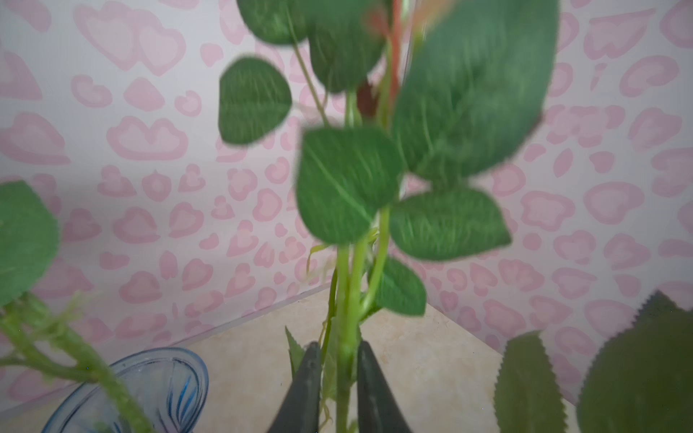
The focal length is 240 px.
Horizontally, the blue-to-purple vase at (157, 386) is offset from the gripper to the left.
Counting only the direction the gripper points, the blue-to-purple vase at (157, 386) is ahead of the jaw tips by 59 millimetres.
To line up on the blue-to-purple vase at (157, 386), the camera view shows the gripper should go down.
